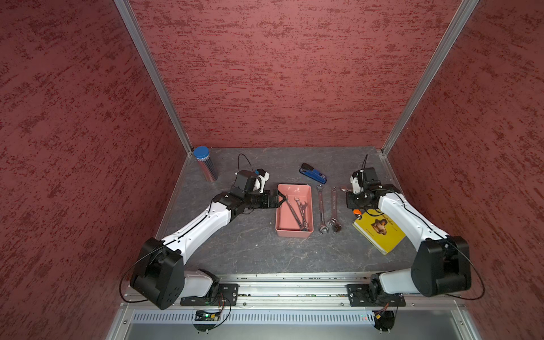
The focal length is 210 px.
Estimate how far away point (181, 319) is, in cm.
71.2
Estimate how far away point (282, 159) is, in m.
1.193
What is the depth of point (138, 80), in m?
0.819
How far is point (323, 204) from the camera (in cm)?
100.2
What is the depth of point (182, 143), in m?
1.198
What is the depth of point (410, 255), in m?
0.856
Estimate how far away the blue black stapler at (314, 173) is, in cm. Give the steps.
Real size ~ 15.1 cm
Edges: (301, 166), (327, 180)
Size in the image = sqrt((327 - 301)**2 + (180 - 166)**2) = 30 px
Depth = focal length * real size / size in the image = 210 * 15.1 / 30 = 105.7 cm
